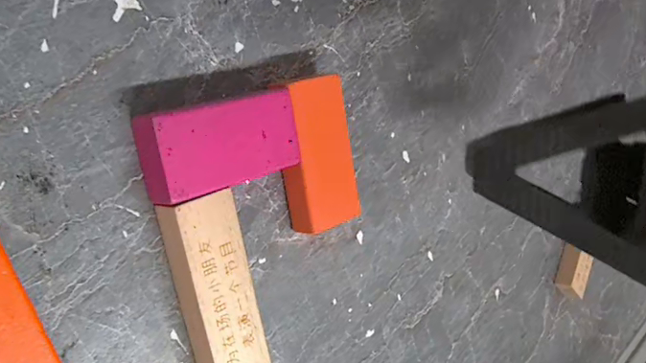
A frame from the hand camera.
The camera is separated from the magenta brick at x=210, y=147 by 22.5 cm.
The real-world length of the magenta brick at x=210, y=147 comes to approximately 6.0 cm.
